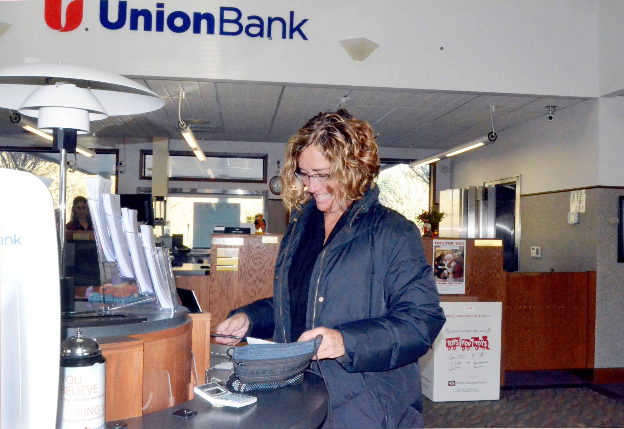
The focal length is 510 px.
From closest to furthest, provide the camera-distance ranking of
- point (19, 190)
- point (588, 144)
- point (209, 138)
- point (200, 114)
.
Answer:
point (19, 190)
point (588, 144)
point (200, 114)
point (209, 138)

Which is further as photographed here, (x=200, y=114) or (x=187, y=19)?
(x=200, y=114)

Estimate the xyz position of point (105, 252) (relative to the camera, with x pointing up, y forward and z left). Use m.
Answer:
(-0.10, 1.37, 0.55)

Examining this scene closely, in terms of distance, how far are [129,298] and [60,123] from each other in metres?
0.66

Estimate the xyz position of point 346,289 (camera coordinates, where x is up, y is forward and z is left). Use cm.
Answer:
(-21, 142, -10)

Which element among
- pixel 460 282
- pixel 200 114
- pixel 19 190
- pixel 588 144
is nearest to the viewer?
pixel 19 190

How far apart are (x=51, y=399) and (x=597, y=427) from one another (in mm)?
4323

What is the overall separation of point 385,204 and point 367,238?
891 centimetres

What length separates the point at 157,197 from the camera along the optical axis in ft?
30.1

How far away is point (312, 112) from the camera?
6.83 meters

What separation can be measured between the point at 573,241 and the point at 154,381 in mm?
5851

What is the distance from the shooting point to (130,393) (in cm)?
105

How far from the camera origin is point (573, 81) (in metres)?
5.57

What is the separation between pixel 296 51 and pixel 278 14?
16.6 inches

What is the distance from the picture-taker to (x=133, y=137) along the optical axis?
9102mm

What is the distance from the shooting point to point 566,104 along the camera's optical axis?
5992mm

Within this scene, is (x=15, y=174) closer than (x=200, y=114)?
Yes

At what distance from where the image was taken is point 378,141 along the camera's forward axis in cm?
902

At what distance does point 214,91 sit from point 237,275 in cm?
237

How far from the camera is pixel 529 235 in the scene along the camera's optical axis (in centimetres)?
695

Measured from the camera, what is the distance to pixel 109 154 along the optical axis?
31.5 ft

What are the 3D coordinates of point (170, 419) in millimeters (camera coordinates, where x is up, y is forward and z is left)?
(-413, 1027, 285)

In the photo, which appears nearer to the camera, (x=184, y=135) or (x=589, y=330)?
(x=589, y=330)
